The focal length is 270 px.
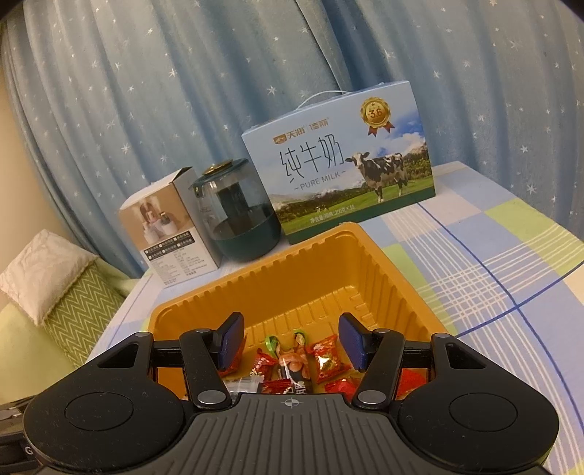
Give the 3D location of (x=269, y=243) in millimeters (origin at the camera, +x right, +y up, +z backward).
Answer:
(-35, 16, -464)

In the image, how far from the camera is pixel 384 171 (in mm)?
399

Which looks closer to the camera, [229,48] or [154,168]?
[229,48]

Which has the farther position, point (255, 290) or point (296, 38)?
point (296, 38)

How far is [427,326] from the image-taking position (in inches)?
6.65

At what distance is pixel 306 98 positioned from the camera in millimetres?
490

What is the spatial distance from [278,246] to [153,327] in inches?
10.12

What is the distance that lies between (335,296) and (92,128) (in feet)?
3.703

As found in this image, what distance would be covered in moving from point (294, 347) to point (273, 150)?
27.8cm

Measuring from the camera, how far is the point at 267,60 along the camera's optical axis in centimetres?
57.0

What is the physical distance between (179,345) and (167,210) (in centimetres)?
40.0

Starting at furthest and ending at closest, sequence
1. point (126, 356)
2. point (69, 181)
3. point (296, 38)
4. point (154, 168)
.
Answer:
point (69, 181) → point (154, 168) → point (296, 38) → point (126, 356)

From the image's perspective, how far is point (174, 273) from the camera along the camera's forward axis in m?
0.493

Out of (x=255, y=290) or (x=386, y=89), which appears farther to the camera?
(x=386, y=89)

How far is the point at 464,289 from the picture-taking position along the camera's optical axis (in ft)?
0.815

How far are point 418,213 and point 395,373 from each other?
38.4 centimetres

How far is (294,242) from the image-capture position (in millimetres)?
459

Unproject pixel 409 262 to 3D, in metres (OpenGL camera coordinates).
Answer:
(0.147, -0.012, -0.318)

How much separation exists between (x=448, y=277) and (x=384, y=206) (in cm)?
18.8

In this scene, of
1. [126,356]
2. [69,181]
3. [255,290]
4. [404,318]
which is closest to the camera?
[126,356]

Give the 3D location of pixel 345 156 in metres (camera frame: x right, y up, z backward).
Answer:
(0.082, 0.144, -0.389)

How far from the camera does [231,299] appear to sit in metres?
0.307

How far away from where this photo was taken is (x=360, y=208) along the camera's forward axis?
0.431m
